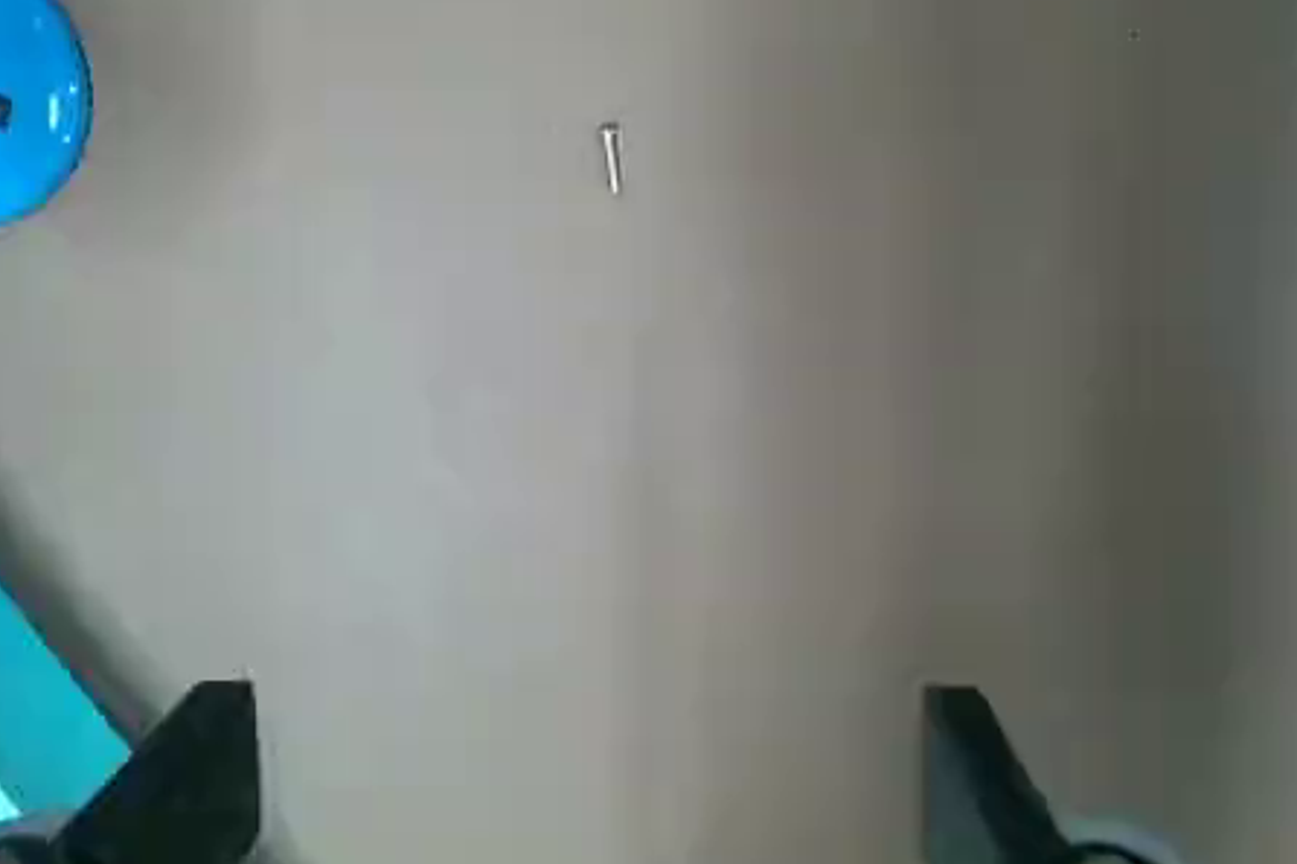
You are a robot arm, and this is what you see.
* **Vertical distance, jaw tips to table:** 44 centimeters.
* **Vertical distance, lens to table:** 59 centimeters.
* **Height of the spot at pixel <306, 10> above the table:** 0 centimeters.
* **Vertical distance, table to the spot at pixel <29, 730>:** 6 centimeters.
